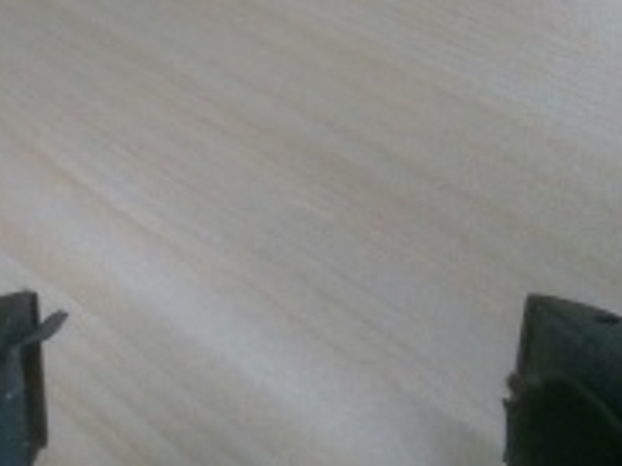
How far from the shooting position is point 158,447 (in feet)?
0.40

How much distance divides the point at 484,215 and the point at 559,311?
0.06m

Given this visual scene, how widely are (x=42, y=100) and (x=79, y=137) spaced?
0.01 m

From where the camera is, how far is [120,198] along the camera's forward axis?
15.1cm

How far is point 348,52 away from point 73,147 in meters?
0.07

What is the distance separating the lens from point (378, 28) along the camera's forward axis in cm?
17.5

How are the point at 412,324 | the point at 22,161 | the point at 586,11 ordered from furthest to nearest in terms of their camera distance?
the point at 586,11 → the point at 22,161 → the point at 412,324

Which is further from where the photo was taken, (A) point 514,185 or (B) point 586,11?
(B) point 586,11

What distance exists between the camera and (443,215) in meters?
0.15

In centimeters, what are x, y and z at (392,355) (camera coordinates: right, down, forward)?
(1.4, 2.2, 13.3)

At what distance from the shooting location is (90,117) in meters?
0.16

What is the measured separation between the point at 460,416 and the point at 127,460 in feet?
0.19

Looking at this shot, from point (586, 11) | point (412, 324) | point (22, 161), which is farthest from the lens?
point (586, 11)

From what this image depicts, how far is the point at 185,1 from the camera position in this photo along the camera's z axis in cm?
18.1

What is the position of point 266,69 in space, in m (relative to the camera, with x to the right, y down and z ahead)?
(-0.010, -0.036, 0.169)

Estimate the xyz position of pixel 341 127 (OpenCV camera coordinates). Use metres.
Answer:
(0.006, -0.022, 0.160)

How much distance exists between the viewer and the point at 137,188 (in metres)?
0.15

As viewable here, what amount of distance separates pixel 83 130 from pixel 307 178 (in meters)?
0.05

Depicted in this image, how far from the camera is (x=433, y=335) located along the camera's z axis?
0.14 meters

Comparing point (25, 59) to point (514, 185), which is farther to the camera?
point (25, 59)

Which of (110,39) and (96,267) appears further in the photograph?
(110,39)

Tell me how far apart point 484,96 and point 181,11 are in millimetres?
73

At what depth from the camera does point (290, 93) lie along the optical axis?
16.5 cm
